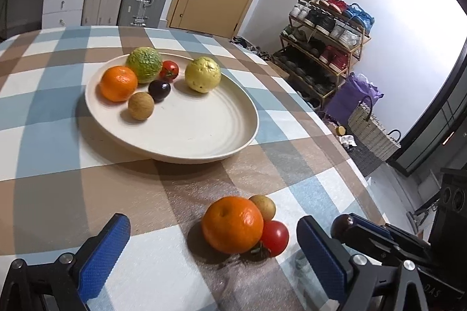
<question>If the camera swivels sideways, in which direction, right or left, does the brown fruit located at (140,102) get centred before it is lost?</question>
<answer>left</answer>
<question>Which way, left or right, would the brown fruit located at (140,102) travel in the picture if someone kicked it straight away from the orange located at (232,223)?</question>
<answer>left</answer>
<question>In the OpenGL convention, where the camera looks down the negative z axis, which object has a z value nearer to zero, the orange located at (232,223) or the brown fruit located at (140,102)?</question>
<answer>the orange</answer>
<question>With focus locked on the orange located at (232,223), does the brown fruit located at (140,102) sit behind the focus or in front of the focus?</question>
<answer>behind the focus</answer>
